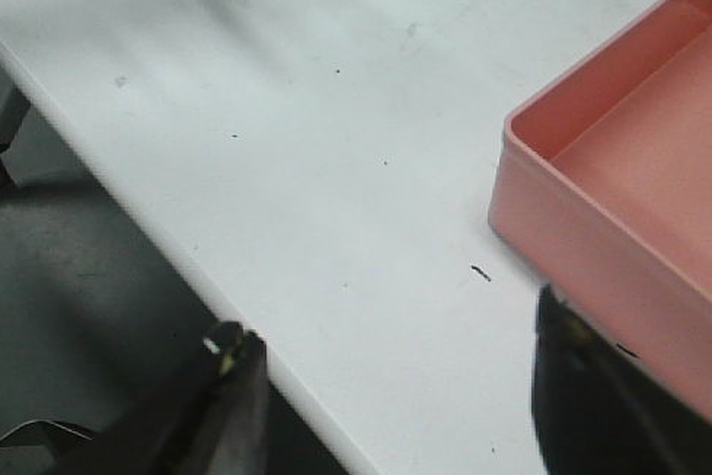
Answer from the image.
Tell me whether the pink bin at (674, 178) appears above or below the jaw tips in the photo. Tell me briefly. The pink bin at (674, 178) appears above the jaw tips in the photo.
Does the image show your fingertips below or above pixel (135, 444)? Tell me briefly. The fingertips appear above pixel (135, 444) in the image.
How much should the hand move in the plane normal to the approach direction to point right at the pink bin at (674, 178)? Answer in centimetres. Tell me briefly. Move 20.0 cm to the right and 11.0 cm down.
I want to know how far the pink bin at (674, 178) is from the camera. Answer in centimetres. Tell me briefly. 50.6 cm from the camera.
